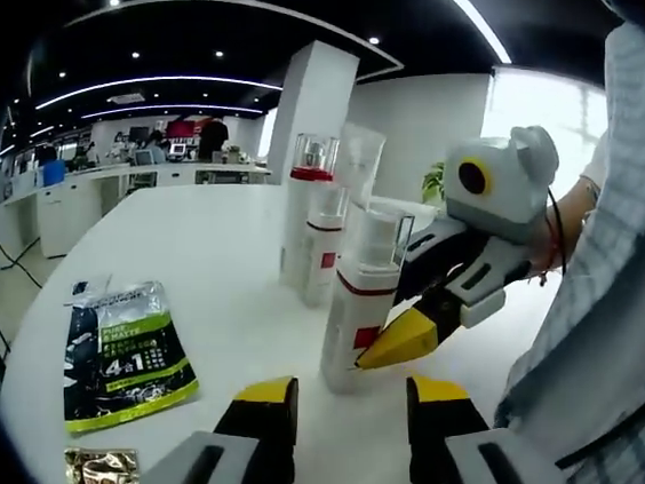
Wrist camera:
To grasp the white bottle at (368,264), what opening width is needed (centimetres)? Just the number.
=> 3.0
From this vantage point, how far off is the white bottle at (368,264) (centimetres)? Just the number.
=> 11.2
